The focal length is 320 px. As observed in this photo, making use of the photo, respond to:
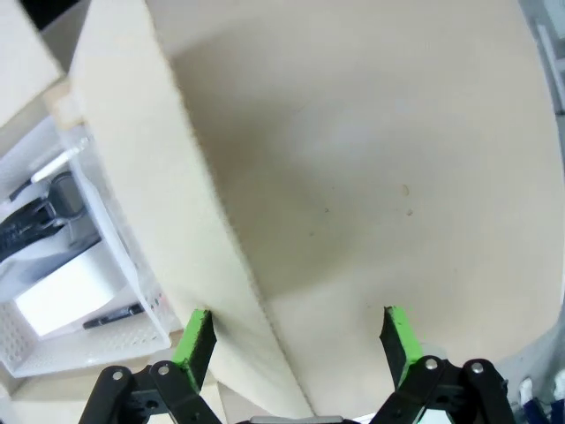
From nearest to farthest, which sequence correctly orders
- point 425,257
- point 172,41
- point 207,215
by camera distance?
point 207,215
point 172,41
point 425,257

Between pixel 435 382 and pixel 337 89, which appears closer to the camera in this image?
pixel 435 382

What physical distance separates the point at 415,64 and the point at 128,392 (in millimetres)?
309

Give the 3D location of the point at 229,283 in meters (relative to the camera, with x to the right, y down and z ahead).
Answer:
(-0.021, 0.024, 0.122)

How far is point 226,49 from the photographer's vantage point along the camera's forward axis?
249mm

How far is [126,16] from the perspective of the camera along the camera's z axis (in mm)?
94

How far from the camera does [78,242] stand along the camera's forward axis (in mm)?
279

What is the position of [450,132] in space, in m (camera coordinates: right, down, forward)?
(0.158, -0.083, 0.264)

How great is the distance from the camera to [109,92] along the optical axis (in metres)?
0.120

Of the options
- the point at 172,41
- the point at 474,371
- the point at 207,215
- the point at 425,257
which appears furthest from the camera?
the point at 425,257

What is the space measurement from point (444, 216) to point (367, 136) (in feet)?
0.362

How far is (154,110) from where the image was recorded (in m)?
0.107

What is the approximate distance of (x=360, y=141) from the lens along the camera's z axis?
0.882 feet

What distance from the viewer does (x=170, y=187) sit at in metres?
0.119

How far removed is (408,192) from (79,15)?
1.254 ft

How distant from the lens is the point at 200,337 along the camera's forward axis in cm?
12.1

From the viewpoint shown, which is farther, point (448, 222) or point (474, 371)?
point (448, 222)

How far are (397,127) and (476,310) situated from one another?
0.228 metres

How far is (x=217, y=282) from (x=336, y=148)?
0.184 metres

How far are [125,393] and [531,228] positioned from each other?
394mm

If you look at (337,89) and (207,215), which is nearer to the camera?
(207,215)

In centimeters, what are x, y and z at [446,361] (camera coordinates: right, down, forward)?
(5.7, 4.9, 9.4)

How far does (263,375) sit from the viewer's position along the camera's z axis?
5.62 inches
